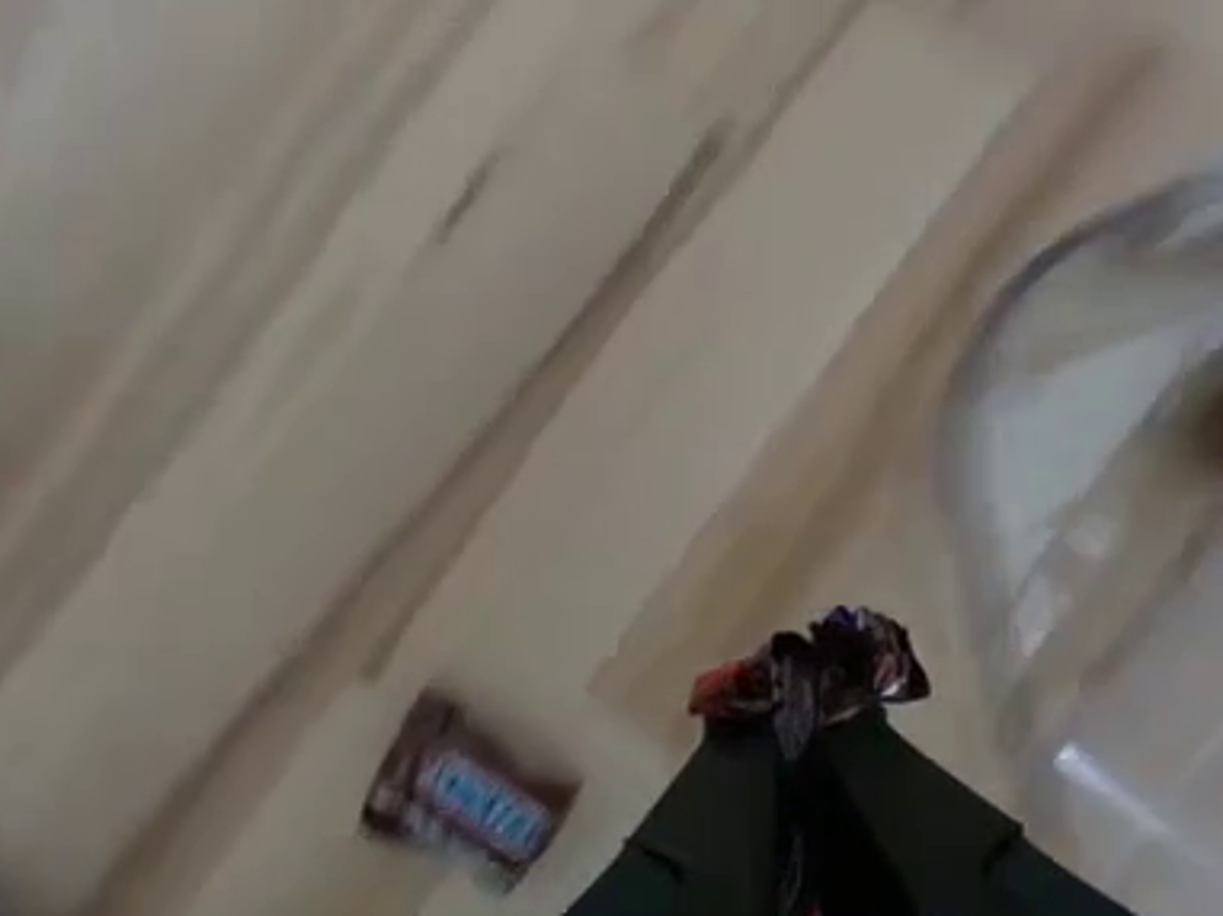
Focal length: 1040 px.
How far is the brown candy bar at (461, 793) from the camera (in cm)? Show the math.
True span ≈ 4.3 cm
Opposite edges: (385, 752), (548, 841)
Apparent span = √((548 − 385)² + (841 − 752)²) = 186 px
Depth = focal length × true span ÷ apparent span = 1040 × 4.3 ÷ 186 = 24.0 cm
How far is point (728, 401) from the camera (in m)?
0.245
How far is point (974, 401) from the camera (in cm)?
24.4
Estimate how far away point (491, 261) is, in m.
0.245
